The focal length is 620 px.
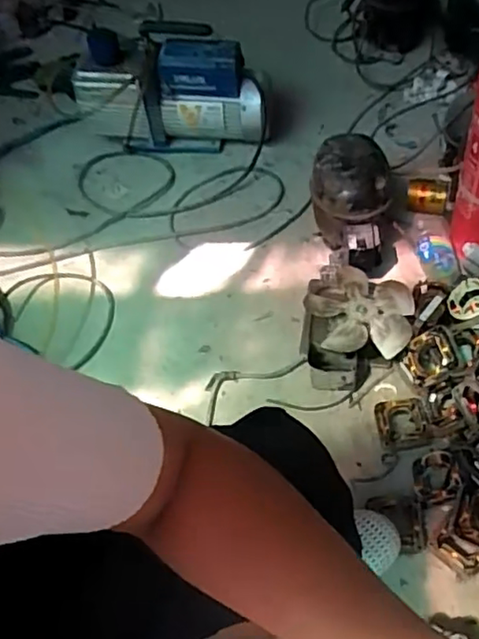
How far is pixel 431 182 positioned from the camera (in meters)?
1.184

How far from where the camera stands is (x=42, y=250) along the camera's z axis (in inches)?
48.24

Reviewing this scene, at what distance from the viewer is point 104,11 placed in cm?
172.0

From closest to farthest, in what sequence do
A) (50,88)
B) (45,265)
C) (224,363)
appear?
(224,363)
(45,265)
(50,88)

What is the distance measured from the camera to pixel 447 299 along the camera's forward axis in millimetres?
967

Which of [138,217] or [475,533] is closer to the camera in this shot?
[475,533]

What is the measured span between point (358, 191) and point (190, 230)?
0.353 metres

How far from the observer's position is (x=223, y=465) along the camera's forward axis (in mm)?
367

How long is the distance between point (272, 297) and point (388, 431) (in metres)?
0.338

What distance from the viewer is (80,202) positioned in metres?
1.337

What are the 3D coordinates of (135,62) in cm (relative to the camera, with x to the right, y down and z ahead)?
(-17.9, -47.3, 125.8)

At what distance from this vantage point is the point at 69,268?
1212 millimetres

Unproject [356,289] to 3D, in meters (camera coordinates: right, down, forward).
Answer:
(0.200, -0.047, 1.025)

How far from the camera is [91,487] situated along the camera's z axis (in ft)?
0.984

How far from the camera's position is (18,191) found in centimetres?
135.6

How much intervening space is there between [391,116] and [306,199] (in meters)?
0.339

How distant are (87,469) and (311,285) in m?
0.858

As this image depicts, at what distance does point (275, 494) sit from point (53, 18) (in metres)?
1.633

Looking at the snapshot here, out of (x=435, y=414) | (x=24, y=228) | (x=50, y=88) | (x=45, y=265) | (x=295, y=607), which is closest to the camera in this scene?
(x=295, y=607)

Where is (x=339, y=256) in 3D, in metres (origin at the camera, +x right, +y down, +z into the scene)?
(0.195, -0.115, 1.165)

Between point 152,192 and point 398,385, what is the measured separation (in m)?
0.647

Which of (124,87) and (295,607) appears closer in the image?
(295,607)

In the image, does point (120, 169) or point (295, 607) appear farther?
point (120, 169)
